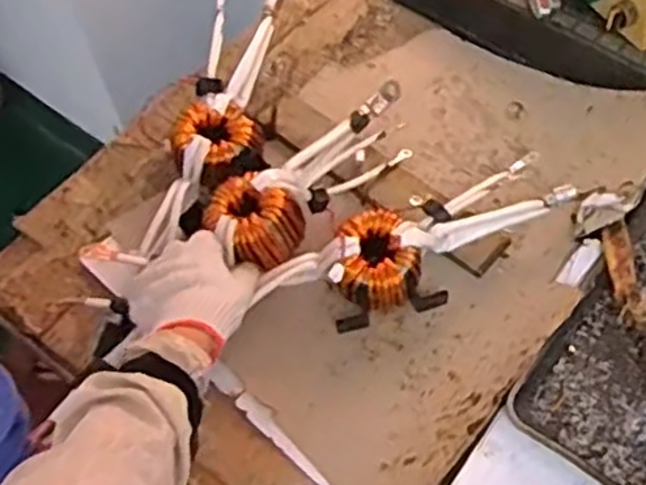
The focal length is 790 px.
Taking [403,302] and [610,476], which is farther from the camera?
[403,302]

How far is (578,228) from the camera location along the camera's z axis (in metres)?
0.708

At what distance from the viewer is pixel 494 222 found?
72.1 centimetres

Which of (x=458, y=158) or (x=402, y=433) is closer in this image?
(x=402, y=433)

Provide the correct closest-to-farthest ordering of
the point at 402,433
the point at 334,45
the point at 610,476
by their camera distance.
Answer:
the point at 610,476 < the point at 402,433 < the point at 334,45

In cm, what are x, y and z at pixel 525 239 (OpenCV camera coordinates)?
(19.7, -0.3, 74.5)

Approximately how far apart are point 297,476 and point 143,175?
13.88 inches

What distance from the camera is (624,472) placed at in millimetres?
593

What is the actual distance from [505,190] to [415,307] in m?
0.161

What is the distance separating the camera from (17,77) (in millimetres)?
1651

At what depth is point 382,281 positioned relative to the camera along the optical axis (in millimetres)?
685

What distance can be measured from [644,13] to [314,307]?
44.3 cm

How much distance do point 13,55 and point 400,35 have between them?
3.108 feet

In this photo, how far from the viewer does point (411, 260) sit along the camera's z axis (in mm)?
696

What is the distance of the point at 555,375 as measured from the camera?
646mm

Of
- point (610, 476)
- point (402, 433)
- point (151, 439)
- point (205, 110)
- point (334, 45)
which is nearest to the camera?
point (151, 439)

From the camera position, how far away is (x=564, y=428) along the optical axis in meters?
0.620

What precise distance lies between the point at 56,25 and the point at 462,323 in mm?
1070

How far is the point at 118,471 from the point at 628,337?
43.8 cm

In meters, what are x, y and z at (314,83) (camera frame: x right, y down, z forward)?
(-0.007, -0.180, 0.895)

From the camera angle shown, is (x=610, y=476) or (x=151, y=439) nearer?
(x=151, y=439)

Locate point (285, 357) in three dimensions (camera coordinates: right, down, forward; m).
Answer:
(-0.032, 0.103, 0.715)

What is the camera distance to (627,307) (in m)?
0.637
